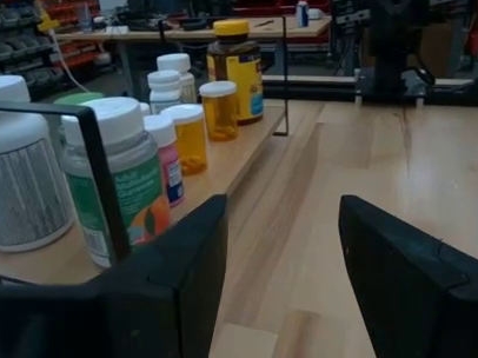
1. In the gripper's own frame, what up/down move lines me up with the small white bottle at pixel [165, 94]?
It's 0.040 m down.
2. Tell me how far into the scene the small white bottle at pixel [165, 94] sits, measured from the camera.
0.466 m from the camera.
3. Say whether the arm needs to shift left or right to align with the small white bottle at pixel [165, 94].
The answer is left.
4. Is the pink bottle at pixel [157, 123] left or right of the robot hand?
Easy: left.
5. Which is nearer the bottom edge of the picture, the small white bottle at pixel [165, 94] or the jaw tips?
The jaw tips are closer to the bottom edge than the small white bottle at pixel [165, 94].
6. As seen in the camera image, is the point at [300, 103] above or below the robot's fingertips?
In the camera image, the point at [300, 103] is above the robot's fingertips.
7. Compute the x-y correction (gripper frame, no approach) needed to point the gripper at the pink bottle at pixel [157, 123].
Shift 0.096 m left and 0.035 m down.
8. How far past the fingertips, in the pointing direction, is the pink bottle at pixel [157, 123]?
About 0.221 m.
